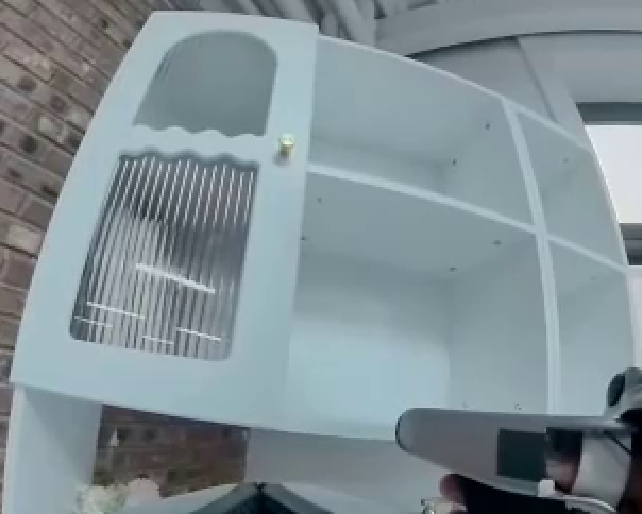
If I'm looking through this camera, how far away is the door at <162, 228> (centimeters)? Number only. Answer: 35.3
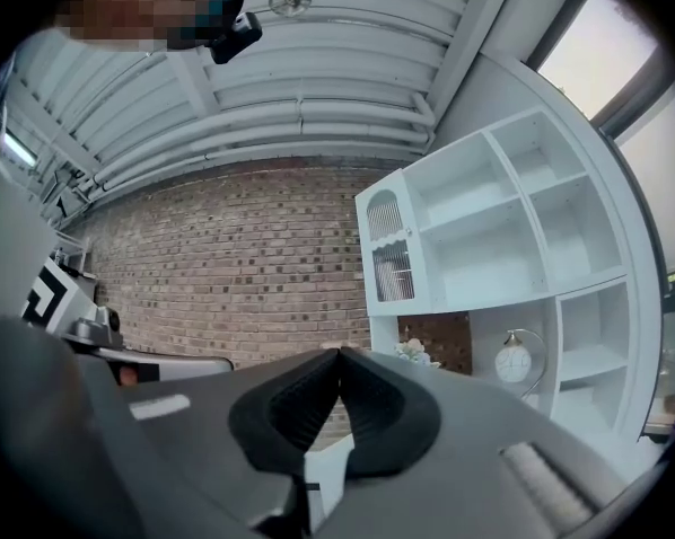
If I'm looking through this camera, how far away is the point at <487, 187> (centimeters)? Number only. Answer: 60.2
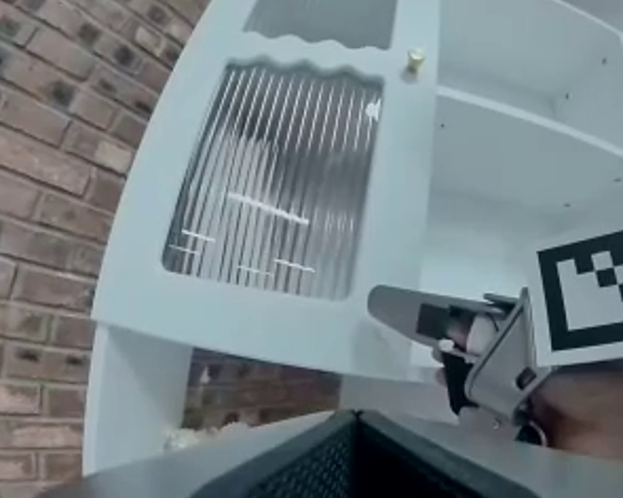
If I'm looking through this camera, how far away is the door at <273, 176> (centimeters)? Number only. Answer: 32.1
